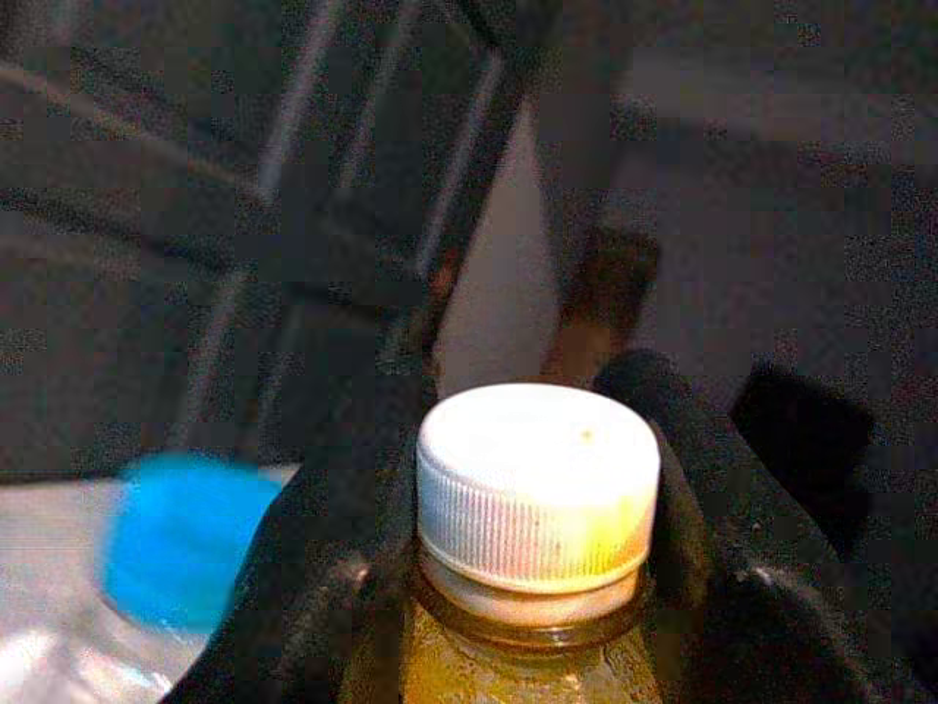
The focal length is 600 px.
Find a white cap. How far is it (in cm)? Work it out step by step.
Position in the image: (538, 473)
Edge pixels: (418, 489), (655, 489)
Size in pixels = 655 − 418 = 237 px
Actual size ≈ 2.5 cm
Distance from the camera = focal length × actual size ÷ size in pixels = 600 × 2.5 ÷ 237 = 6.3 cm
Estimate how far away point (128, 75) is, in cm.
42.9
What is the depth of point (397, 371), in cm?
8.3
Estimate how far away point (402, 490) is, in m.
0.064
